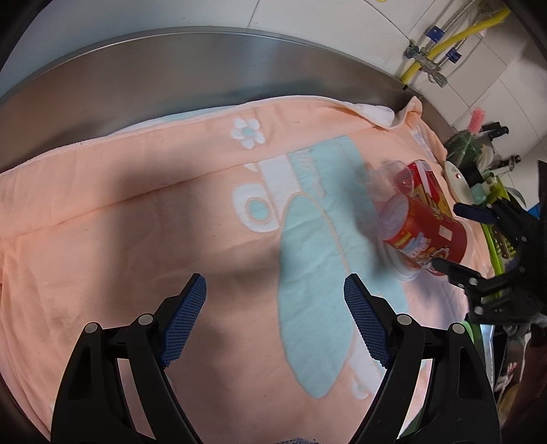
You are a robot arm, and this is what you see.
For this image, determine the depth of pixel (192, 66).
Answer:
0.155m
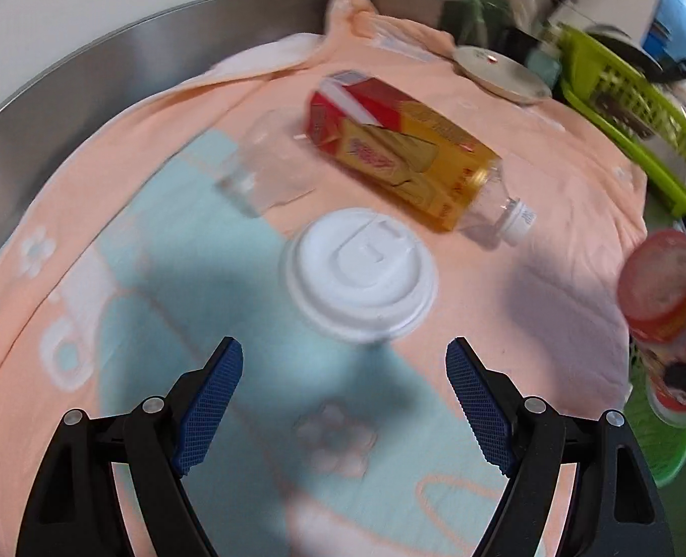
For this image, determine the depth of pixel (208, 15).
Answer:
0.222m
